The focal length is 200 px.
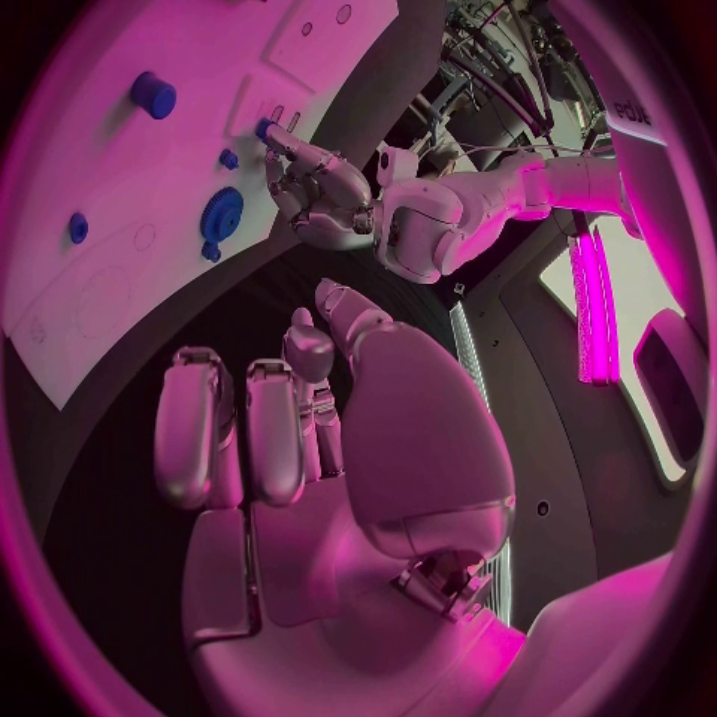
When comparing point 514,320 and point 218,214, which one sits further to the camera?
point 514,320

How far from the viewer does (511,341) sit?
1703 mm

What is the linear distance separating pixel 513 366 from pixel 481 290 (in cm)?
131.6

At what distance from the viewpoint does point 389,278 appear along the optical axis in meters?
2.019

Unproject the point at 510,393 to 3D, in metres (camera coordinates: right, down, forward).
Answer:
(1.396, 0.250, 1.464)

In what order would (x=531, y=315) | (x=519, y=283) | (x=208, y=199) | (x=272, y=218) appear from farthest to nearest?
1. (x=519, y=283)
2. (x=531, y=315)
3. (x=272, y=218)
4. (x=208, y=199)

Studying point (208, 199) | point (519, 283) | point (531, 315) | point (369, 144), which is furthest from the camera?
point (519, 283)

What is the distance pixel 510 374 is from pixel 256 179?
2117mm

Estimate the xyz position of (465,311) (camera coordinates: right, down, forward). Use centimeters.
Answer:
(161.4, -54.2, 260.8)

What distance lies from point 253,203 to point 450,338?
271.8 cm

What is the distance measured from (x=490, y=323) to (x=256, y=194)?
2583 millimetres

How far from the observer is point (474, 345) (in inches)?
85.12

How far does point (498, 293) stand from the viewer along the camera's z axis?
7.231ft

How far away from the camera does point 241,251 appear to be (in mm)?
308

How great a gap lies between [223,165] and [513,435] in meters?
1.926

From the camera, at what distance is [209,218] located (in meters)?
0.171

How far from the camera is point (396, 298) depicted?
196.4 cm

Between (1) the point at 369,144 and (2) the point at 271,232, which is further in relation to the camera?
(1) the point at 369,144

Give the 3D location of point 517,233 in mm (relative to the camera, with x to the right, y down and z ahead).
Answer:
(2514, -1527, 2244)

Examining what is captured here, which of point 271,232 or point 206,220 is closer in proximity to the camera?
point 206,220

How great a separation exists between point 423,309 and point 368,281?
940 mm

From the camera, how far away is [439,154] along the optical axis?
51.36 inches

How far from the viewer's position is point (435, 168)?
1384 mm
